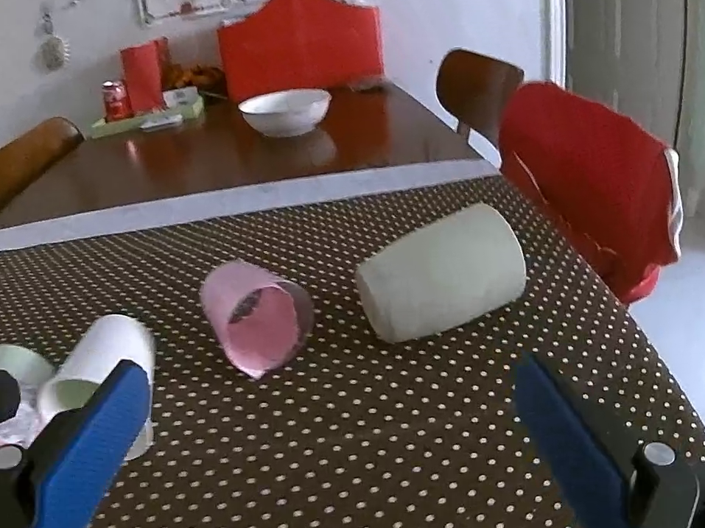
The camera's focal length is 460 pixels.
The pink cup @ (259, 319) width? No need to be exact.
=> 68 mm
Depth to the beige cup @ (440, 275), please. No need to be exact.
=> 291 mm
